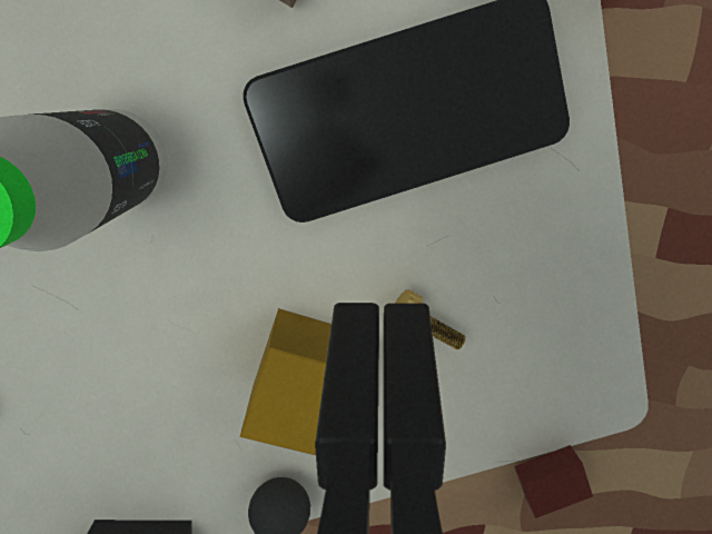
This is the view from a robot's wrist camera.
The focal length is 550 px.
am i right that point column 649, row 227 is further from camera than the bottle near column 36, row 181
Answer:
Yes
am i right that the block near column 289, row 384 is further from camera than point column 231, row 481
Answer:
No
am i right that point column 259, row 467 is further from camera than the phone near column 409, row 108
Answer:
Yes
the depth at the ball near column 279, row 507 (inches)? Answer in a sentence.
Answer:
Relative to the camera, the ball near column 279, row 507 sits at a depth of 12.4 in.
What is the depth value of point column 435, row 128 (inches)? Answer in a sentence.
Answer:
The camera is separated from point column 435, row 128 by 11.0 in.
Depth reading at point column 278, row 33 (inches)? Tell me briefly.
Answer:
The depth of point column 278, row 33 is 10.6 in.
Please report the distance between the lens and point column 325, row 333. Measure in inches. Answer in a sentence.
Answer:
Point column 325, row 333 has a depth from the camera of 11.9 in.
